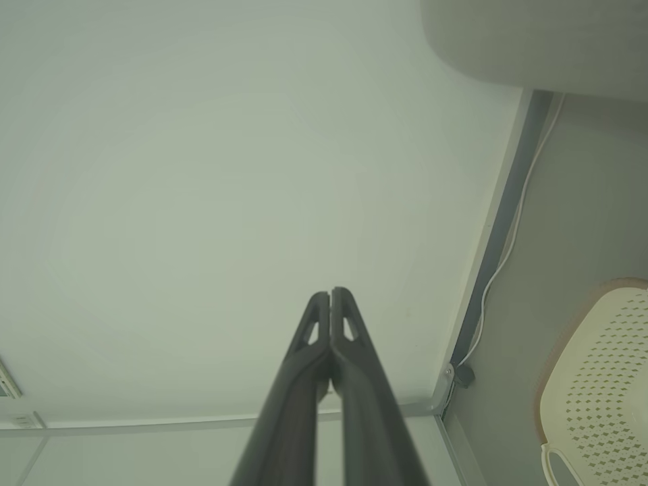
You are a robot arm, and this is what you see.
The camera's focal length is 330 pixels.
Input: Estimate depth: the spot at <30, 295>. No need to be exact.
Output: 76 cm
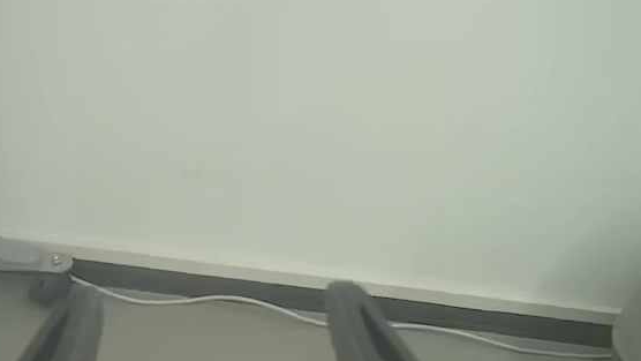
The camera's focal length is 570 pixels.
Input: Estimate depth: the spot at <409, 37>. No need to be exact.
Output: 72 cm
